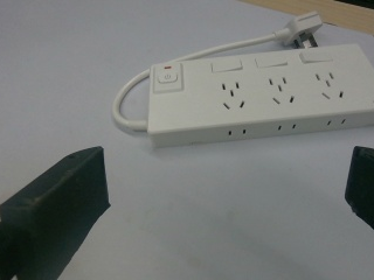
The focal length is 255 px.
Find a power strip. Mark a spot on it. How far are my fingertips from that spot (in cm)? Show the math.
Where the fingertips would meet: at (221, 154), depth ~ 11.2 cm
Power strip: at (270, 98), depth ~ 22.6 cm
Forward = object depth - fingertip depth = 22.6 - 11.2 = 11.4 cm
Right of the fingertips ~ 5.2 cm
Down from the fingertips ~ -4.3 cm
Distance = sqrt(forward**2 + right**2 + down**2) = sqrt(11.4**2 + 5.2**2 + (-4.3)**2) = 13.2 cm
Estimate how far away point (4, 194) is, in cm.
22.0
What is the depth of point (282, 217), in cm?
19.4
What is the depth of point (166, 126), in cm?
21.8
